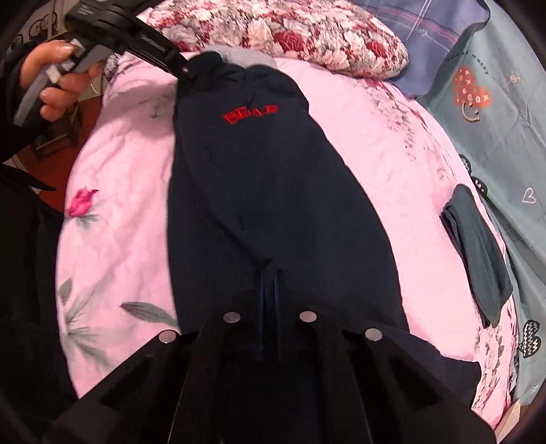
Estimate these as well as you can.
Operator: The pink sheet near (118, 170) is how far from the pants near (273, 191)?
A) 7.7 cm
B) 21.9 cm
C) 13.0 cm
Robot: C
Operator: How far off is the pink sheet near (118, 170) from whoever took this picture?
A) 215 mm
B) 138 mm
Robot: B
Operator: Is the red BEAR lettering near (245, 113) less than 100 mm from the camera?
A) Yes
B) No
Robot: B
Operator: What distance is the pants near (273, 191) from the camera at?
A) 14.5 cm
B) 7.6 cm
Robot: A
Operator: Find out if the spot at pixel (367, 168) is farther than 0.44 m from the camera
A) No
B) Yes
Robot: A
